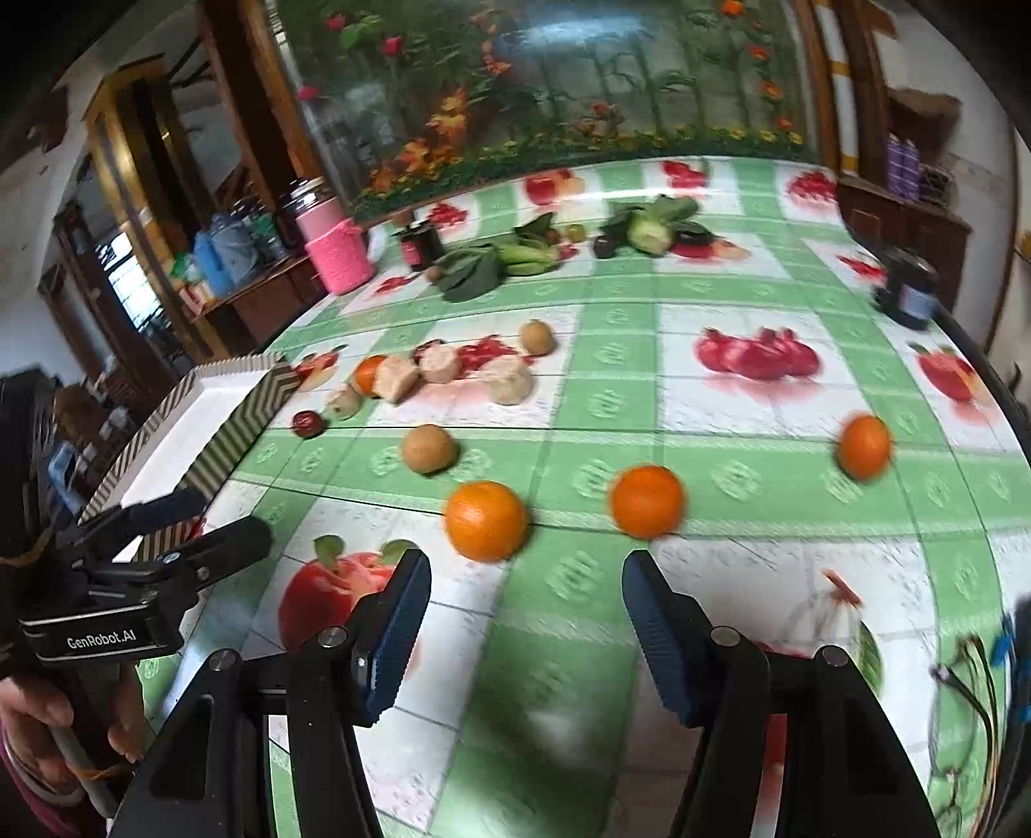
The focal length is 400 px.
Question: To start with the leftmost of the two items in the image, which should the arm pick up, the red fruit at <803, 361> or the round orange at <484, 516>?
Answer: The round orange.

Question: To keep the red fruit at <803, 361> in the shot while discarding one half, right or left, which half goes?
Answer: Left.

